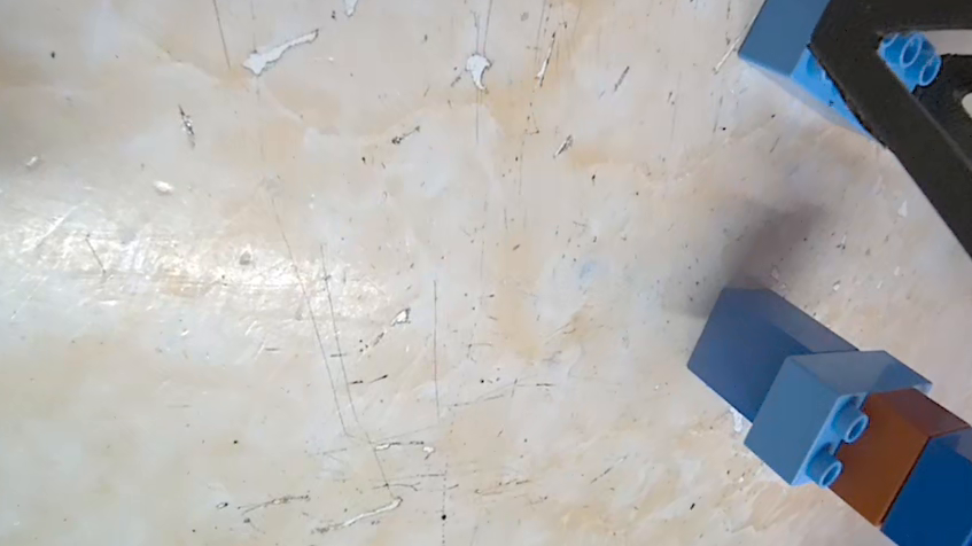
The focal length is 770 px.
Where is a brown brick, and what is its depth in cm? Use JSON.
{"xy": [904, 414], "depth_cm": 22.7}
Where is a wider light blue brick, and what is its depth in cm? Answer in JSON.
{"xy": [813, 419], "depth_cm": 22.7}
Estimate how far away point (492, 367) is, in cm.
22.4
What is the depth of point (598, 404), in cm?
26.2
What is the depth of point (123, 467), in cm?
17.1
